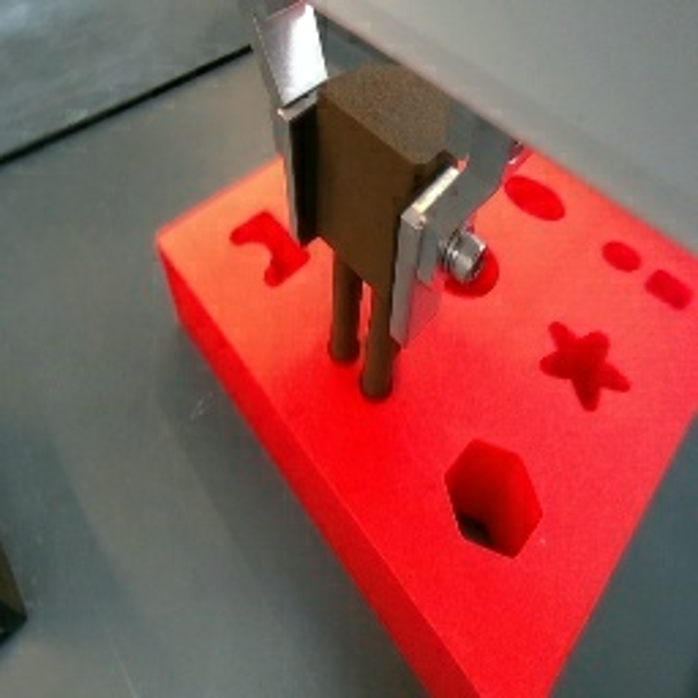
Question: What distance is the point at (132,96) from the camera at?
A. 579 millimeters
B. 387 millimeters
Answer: B. 387 millimeters

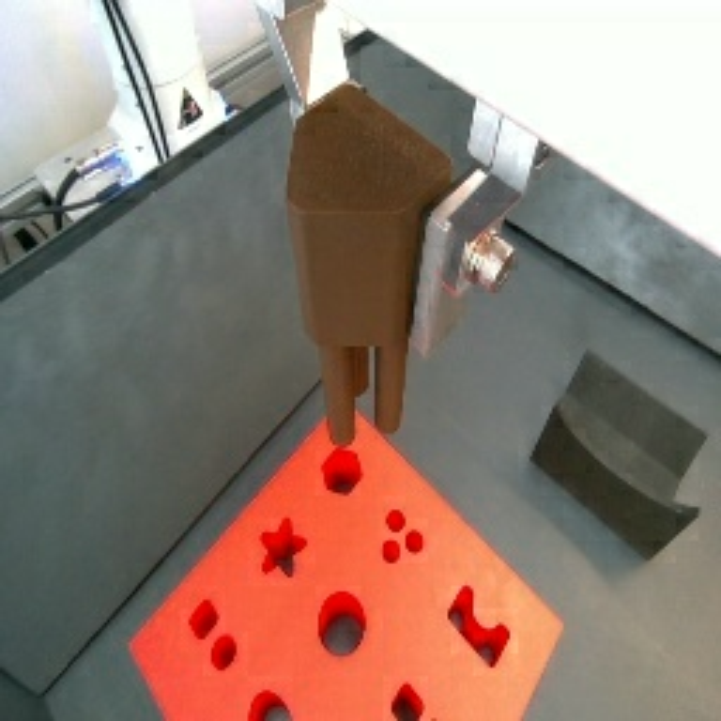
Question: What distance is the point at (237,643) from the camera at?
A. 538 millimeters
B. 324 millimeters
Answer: B. 324 millimeters

